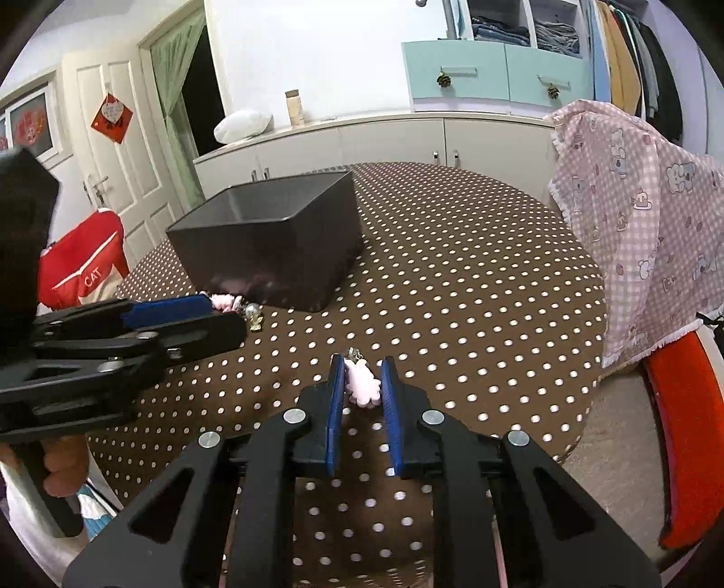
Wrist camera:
Comparing the small metal clasp at 353,353 with the dotted tablecloth at 475,294, the object at greater depth is the dotted tablecloth.
Seen from the camera, the point at 518,116 lies further off than the pink charm at 362,385 by about 600 mm.
Straight-line distance, the small metal clasp at 353,353 to the pink charm at 362,385: 29 mm.
Between the point at 293,203 and the point at 263,231, the one that lies farther from the camera is the point at 293,203.
Compared with the point at 417,407, the point at 323,235 is farther from the lens by 89 mm.
In this image, the depth of the point at 324,211 is roughly 170 mm.
The point at 164,123 is at a depth of 1529 mm.
